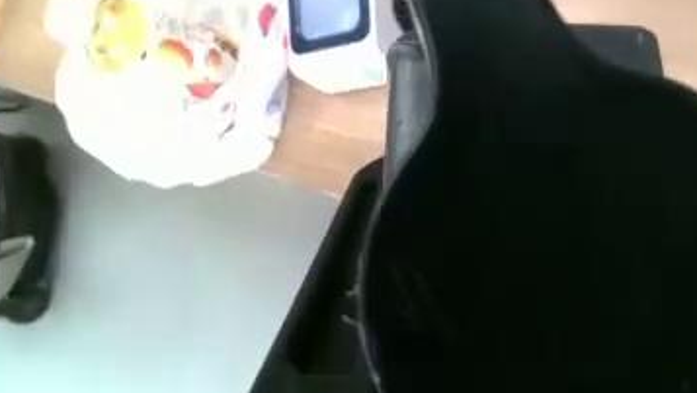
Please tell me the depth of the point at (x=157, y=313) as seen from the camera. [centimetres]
I'd say 183.4 centimetres.
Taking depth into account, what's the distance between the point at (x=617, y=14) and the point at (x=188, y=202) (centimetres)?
Just about 153.7 centimetres.
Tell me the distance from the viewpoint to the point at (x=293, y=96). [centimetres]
Looks like 60.3 centimetres.
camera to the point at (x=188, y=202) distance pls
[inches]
Around 71.7 inches.
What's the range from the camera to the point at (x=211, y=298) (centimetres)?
Maybe 171.0 centimetres.
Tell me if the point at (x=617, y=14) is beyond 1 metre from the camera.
no
